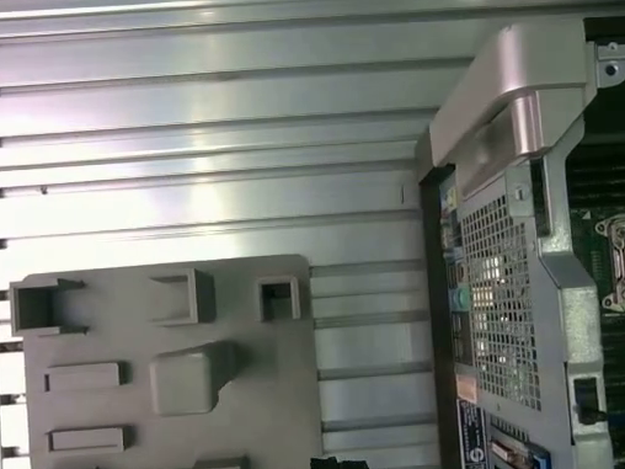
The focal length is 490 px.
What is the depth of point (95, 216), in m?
0.374
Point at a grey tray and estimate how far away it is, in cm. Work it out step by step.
Pixel: (274, 400)
Opposite edges: (27, 418), (319, 392)
Size in the image = sqrt((319 - 27)^2 + (418 - 392)^2) = 293 px
True size ≈ 21.8 cm
Distance = focal length * true size / size in the image = 490 * 21.8 / 293 = 36.5 cm
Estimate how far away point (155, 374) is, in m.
0.227
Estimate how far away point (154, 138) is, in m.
0.378
